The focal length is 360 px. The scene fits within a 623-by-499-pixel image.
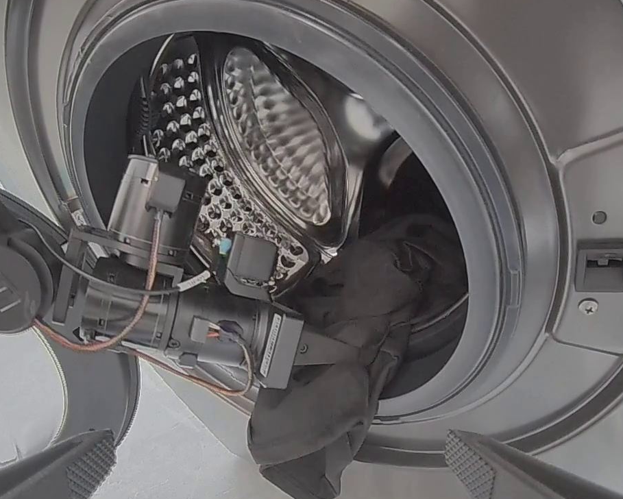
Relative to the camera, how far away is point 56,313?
0.567 ft

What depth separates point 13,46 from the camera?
179 mm

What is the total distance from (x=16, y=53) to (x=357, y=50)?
0.802 ft

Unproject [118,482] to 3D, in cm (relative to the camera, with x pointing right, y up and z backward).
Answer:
(-40.3, -50.6, -61.0)

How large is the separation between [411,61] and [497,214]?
0.210ft

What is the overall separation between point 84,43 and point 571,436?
1.188 feet

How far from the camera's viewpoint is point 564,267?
0.128m

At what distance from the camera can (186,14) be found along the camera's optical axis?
0.127 m

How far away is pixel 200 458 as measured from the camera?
2.034 feet

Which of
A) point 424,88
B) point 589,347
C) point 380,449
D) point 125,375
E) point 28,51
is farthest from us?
point 125,375

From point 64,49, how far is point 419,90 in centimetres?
20.5

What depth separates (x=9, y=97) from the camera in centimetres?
21.7

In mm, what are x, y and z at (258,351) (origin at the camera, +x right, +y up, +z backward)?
(-33, -64, -215)

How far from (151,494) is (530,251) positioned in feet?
2.516

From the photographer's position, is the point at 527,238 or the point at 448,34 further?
the point at 527,238

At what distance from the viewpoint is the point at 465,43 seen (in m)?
0.099

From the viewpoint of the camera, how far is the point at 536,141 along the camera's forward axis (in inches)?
4.25

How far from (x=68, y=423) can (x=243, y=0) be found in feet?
1.468

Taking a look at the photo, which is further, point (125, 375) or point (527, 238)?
point (125, 375)

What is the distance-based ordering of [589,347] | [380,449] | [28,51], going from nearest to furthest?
1. [589,347]
2. [28,51]
3. [380,449]

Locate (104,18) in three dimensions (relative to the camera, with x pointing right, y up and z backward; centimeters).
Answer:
(-10.3, 12.1, -14.5)

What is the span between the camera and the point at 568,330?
0.462ft

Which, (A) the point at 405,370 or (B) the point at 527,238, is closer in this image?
(B) the point at 527,238
